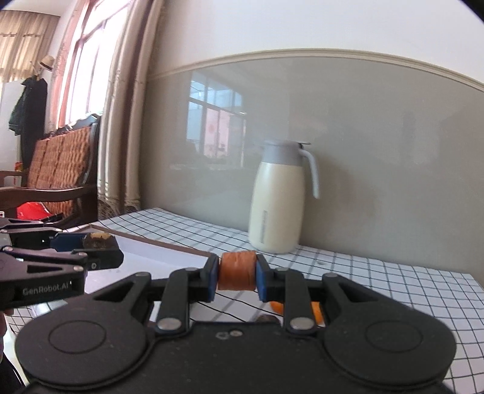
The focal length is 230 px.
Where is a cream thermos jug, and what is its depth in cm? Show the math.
Pixel: (278, 196)
Opposite edges: (277, 253), (293, 141)
Size in the image = sqrt((293 - 277)**2 + (253 - 141)**2) = 113 px
Actual size ~ 27.2 cm
Depth = focal length * actual size / size in the image = 230 * 27.2 / 113 = 55.4 cm
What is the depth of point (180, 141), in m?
0.788
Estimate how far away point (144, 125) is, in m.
0.871
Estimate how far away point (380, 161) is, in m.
0.499
